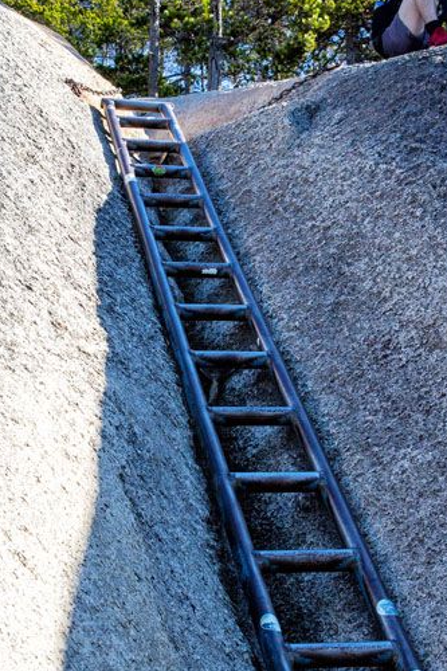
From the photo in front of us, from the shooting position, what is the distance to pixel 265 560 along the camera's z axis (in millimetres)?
5639

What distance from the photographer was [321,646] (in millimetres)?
5106

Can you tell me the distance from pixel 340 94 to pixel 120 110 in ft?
10.0

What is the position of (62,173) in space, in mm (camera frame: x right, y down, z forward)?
(-1496, -1485, 8976)

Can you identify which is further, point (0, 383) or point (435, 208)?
point (435, 208)

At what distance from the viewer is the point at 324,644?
5130 millimetres

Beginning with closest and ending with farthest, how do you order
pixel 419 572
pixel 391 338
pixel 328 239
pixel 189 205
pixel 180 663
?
pixel 180 663 → pixel 419 572 → pixel 391 338 → pixel 328 239 → pixel 189 205

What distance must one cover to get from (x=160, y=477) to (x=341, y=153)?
4.18m

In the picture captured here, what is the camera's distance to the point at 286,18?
2913cm

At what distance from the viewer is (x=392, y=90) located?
9.14 metres

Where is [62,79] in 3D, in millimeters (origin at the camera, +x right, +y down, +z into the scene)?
(-1850, -2909, 11196)

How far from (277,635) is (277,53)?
25922 mm

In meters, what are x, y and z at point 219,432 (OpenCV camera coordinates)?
(-0.03, 0.72, 6.97)

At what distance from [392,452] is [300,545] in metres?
0.85

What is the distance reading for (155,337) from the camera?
7611mm

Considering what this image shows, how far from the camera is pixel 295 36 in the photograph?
28841 mm

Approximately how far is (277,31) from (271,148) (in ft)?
67.2

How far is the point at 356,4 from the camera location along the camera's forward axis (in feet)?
96.5

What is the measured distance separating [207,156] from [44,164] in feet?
8.55

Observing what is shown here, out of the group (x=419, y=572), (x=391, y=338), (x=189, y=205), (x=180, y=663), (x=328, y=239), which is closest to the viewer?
(x=180, y=663)

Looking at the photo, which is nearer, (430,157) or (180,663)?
(180,663)

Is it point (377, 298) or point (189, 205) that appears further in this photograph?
point (189, 205)

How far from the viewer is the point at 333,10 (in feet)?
95.9
